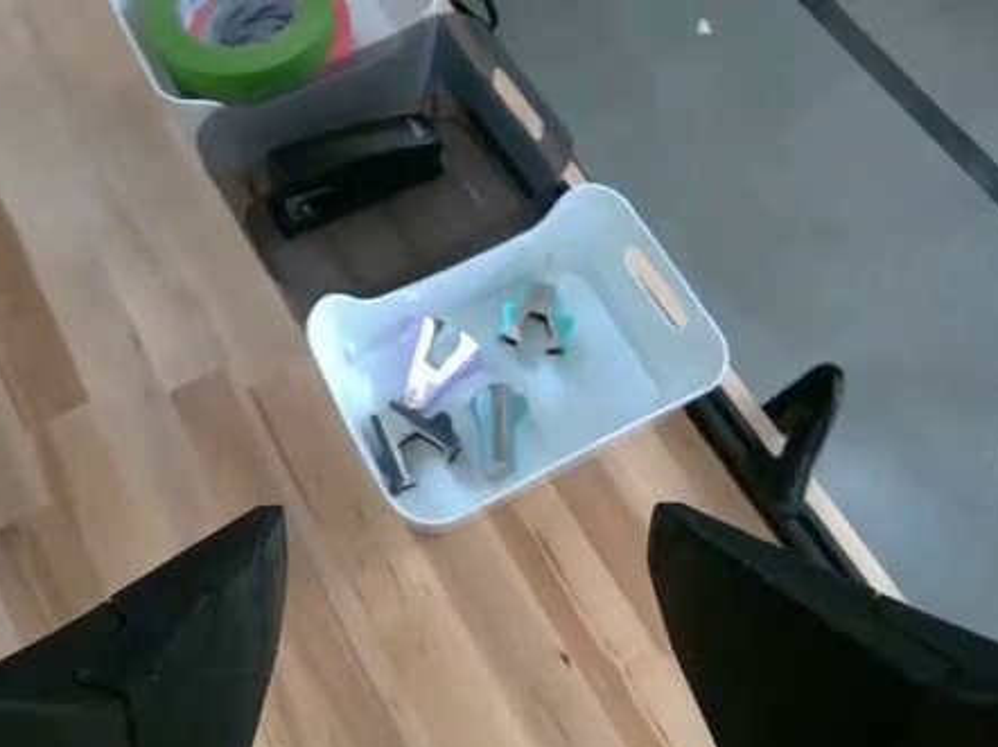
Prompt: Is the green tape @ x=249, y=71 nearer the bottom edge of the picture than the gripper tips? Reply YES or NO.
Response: NO.

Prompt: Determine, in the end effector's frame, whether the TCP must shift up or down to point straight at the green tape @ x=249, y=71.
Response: For pointing at the green tape @ x=249, y=71, the required vertical shift in the tool frame is up.

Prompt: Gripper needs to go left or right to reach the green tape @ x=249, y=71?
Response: The side of the gripper that the green tape @ x=249, y=71 is on is the left.

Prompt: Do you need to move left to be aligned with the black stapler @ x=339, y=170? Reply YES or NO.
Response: YES

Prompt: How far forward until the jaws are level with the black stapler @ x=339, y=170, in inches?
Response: Looking down the gripper's axis, the fingertips are behind the black stapler @ x=339, y=170 by 15.3 inches.

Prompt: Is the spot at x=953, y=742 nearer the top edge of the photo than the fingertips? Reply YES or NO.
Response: NO.

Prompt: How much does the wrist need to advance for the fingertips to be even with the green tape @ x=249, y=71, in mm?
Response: The approach-axis offset between the TCP and the green tape @ x=249, y=71 is 396 millimetres.

